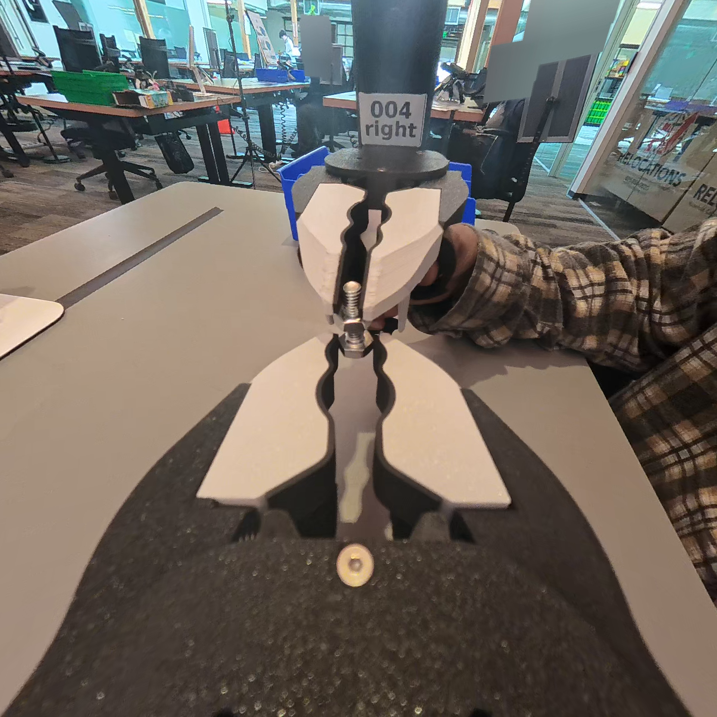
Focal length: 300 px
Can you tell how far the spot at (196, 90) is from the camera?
248.2 cm
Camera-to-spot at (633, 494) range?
22.3 cm
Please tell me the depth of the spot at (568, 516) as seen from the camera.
6.1 cm
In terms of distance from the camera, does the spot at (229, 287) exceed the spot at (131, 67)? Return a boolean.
False
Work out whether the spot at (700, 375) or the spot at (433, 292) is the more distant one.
The spot at (700, 375)
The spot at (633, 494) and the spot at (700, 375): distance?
13.4 cm
